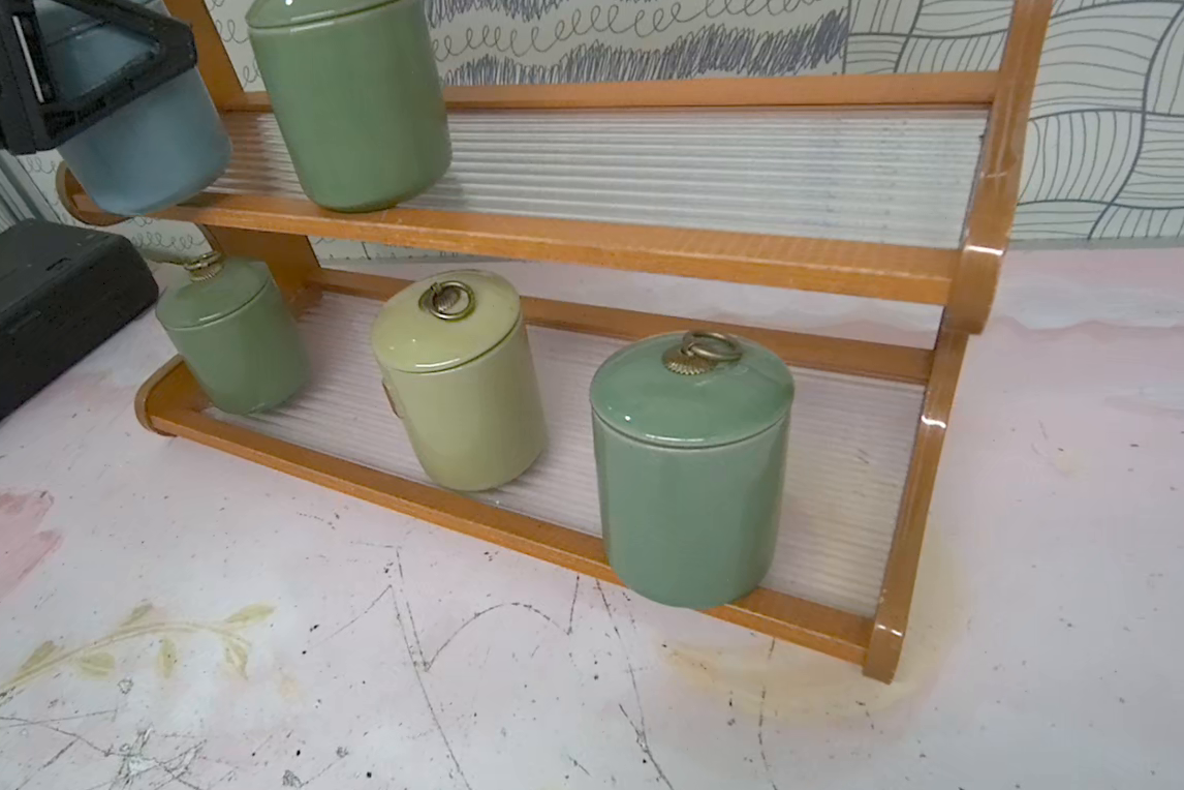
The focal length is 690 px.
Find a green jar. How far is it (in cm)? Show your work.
Pixel: (224, 315)
Edges: (186, 363), (285, 304)
Size in pixels = sqrt((285 - 186)**2 + (363 - 304)**2) = 115 px
True size ~ 7.2 cm
Depth = focal length * true size / size in pixels = 690 * 7.2 / 115 = 43.2 cm
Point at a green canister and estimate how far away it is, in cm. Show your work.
Pixel: (452, 346)
Edges: (431, 277), (497, 485)
Size in pixels = sqrt((497 - 431)**2 + (485 - 277)**2) = 218 px
True size ~ 10.8 cm
Depth = focal length * true size / size in pixels = 690 * 10.8 / 218 = 34.2 cm
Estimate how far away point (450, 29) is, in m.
0.504
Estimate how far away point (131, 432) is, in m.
0.527
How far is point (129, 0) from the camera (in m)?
0.311
